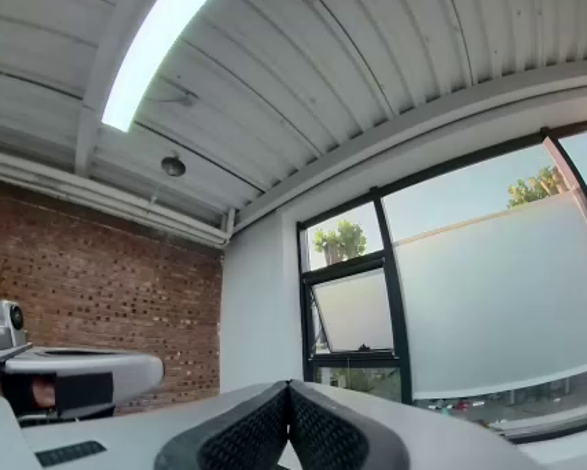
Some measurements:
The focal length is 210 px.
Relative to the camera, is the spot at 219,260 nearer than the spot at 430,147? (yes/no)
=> no
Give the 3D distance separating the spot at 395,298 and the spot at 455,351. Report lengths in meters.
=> about 0.58 meters
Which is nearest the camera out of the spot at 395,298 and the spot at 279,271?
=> the spot at 395,298
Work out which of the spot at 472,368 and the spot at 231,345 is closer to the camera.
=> the spot at 472,368
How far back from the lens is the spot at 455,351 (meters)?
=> about 1.07 meters
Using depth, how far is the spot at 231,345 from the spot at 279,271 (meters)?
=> about 1.03 meters
